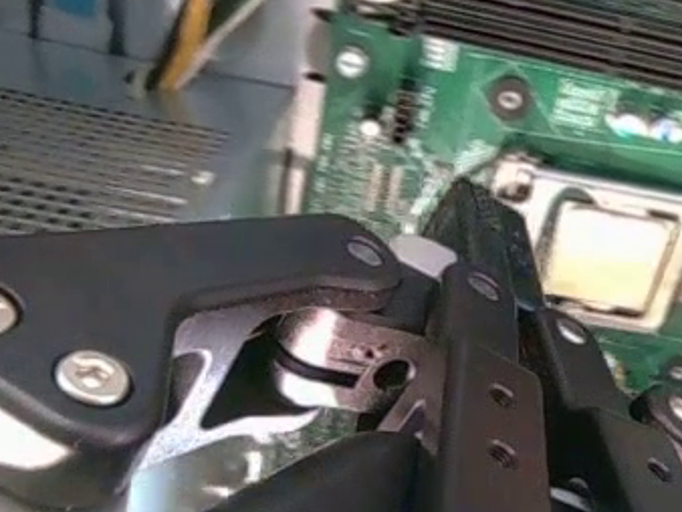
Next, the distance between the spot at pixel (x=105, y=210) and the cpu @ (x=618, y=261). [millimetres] 142 millimetres
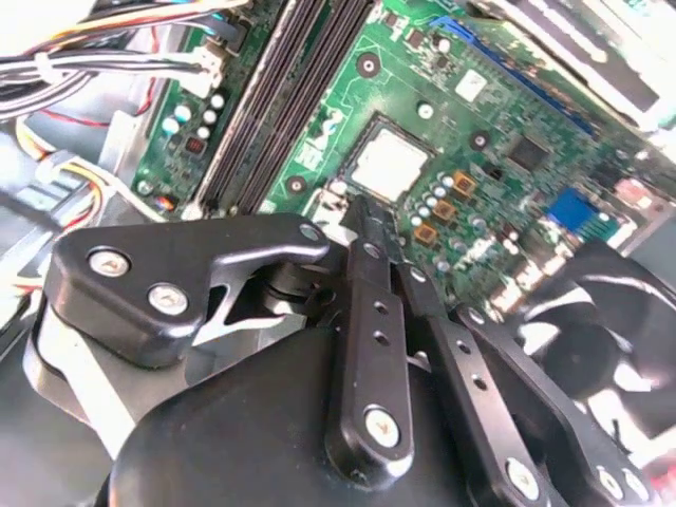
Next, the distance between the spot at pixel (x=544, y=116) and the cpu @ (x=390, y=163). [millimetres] 89 millimetres
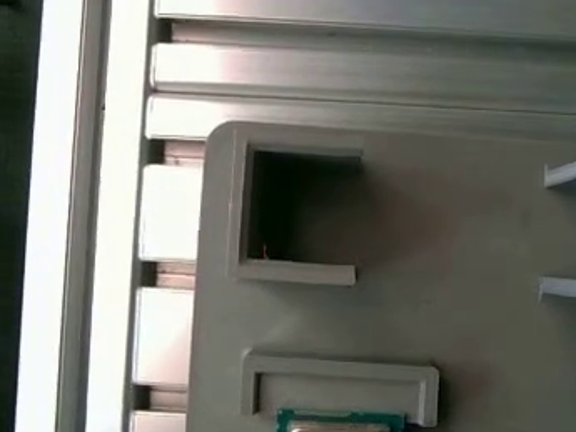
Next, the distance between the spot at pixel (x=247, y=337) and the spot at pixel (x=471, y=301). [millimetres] 71 millimetres
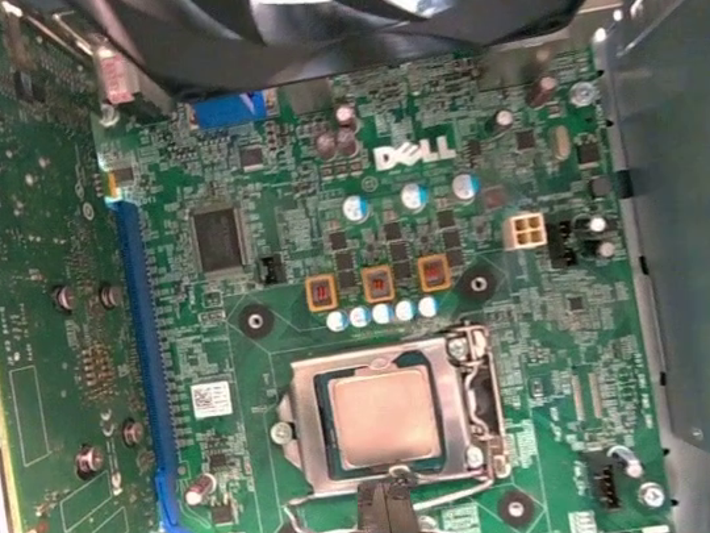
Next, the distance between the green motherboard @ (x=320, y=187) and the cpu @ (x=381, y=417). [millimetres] 78 millimetres
